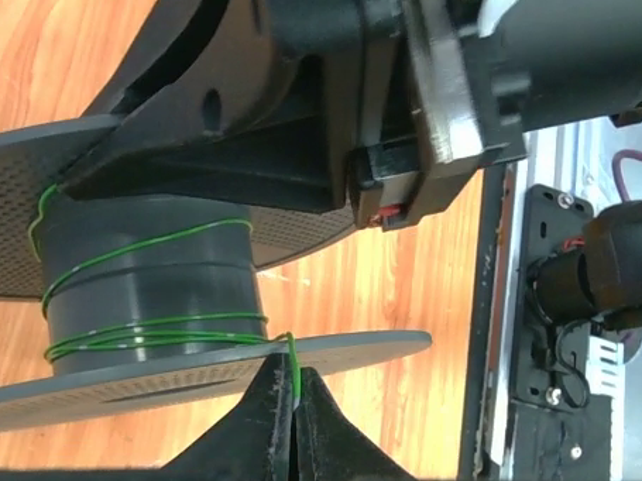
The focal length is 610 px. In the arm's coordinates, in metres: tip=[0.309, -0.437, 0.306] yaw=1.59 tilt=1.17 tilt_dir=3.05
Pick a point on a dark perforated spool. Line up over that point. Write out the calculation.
Dark perforated spool: pixel (178, 278)
Going straight down, the gripper lands at: (181, 433)
Offset right in the image ≈ -0.025 m
Offset up in the image ≈ 0.036 m
Image right, in the arm's axes = (cos(yaw), sin(yaw)) = (cos(1.59), sin(1.59)) = (-0.019, 1.000)
Image up, in the arm's axes = (-sin(yaw), cos(yaw)) = (-1.000, -0.019)
Move = offset right · image right + offset up · image up = -0.025 · (-0.019, 1.000) + 0.036 · (-1.000, -0.019) = (-0.036, -0.026) m
Goal = tip + move = (0.309, -0.437) + (-0.036, -0.026) = (0.273, -0.463) m
Length of the move = √((-0.036)² + (-0.026)²) = 0.044 m
Lined up before moving (within 0.02 m)? 0.044 ≥ 0.02, so no
